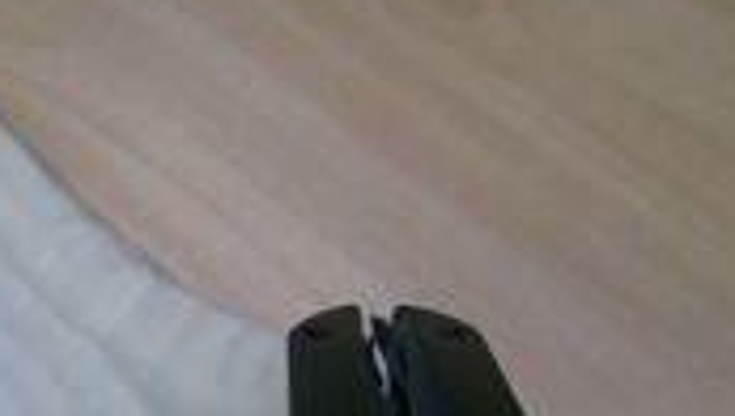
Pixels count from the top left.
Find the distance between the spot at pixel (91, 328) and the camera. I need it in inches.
Approximately 6.1 inches.
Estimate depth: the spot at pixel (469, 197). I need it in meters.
Its depth is about 0.173 meters.
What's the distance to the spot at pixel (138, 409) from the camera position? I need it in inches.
About 5.7 inches from the camera.
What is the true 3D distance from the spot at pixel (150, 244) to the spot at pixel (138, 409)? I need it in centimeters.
About 3.3 centimeters apart.
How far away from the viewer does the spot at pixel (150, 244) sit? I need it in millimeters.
The camera is 165 millimeters from the spot at pixel (150, 244).
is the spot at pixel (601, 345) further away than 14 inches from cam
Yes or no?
no
